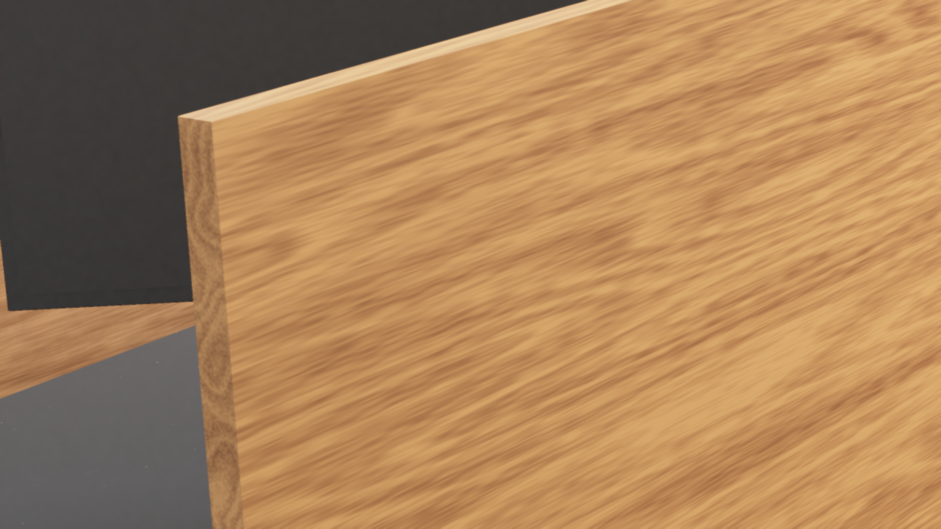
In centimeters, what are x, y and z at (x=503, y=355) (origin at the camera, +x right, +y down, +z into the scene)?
(1.6, 4.4, 111.5)

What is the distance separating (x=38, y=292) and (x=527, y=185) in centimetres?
55.2

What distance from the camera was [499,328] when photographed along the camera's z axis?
1.11m

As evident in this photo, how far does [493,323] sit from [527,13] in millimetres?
449

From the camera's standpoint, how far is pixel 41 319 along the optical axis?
2.25 m

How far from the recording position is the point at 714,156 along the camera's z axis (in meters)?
1.23

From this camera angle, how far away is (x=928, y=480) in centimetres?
149.1

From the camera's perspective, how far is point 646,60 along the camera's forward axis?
117.1 cm

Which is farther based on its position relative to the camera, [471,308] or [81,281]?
[81,281]

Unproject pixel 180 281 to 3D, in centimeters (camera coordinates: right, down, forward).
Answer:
(-19.7, 1.2, 155.6)

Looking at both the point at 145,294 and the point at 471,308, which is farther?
the point at 145,294

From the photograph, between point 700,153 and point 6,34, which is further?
point 6,34

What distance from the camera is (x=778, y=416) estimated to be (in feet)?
4.36

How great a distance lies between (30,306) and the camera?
1558 millimetres

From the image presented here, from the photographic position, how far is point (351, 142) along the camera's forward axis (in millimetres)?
1005

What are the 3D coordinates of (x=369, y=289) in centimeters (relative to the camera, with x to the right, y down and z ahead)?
(-4.5, 1.1, 103.0)

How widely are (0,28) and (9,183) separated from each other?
105 millimetres

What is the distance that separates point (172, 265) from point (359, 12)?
21.6cm

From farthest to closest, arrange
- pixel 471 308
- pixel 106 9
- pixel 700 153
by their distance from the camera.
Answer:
pixel 106 9, pixel 700 153, pixel 471 308

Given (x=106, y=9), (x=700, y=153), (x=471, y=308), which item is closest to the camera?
(x=471, y=308)

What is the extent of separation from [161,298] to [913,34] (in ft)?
1.75

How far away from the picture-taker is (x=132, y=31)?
4.937ft

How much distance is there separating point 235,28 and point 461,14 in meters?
0.15
